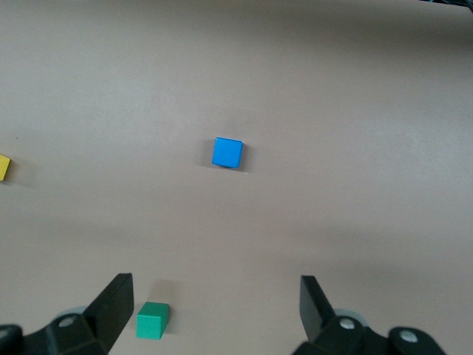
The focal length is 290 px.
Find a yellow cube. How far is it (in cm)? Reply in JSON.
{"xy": [2, 168], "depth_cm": 57.8}
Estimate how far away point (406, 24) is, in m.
0.539
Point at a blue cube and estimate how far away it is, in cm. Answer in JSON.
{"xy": [228, 152], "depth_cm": 53.8}
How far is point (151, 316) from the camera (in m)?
0.555
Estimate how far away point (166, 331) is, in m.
0.605
